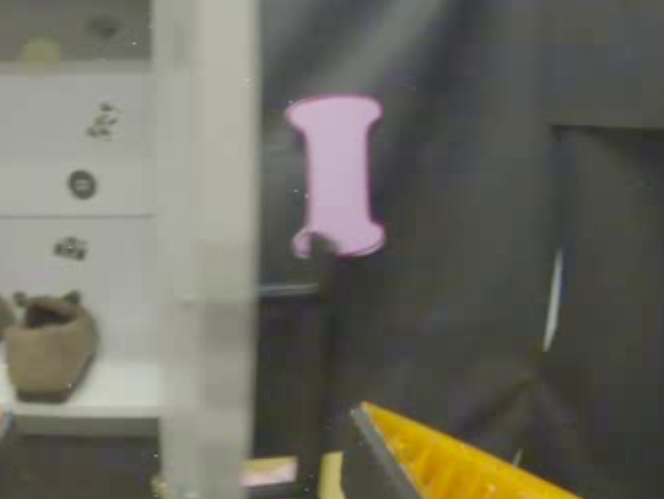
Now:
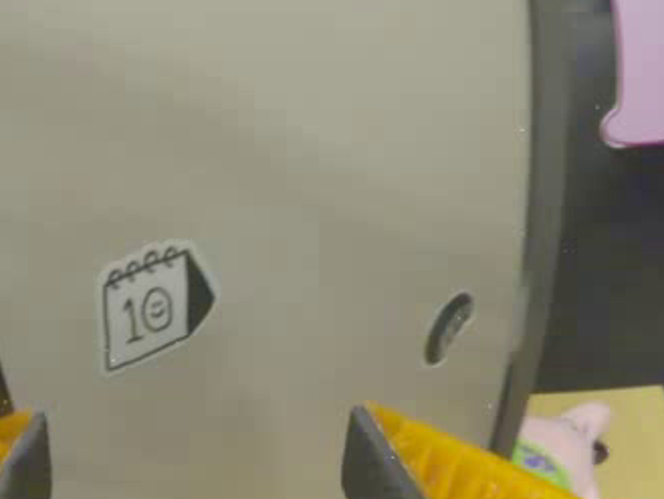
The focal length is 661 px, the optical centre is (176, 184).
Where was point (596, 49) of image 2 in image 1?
[292, 179]
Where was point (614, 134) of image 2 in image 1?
[303, 249]
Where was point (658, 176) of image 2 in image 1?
[354, 278]
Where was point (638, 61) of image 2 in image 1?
[326, 190]
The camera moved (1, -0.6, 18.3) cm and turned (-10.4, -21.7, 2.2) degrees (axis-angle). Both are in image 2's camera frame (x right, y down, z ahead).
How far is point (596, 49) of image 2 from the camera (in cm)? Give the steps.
In image 1: (292, 179)
Lens distortion: too large to triangulate
Depth by eye ≈ 73.5 cm
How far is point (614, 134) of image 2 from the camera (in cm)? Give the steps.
In image 1: (303, 249)
Lens distortion: too large to triangulate
Depth by eye ≈ 76.0 cm
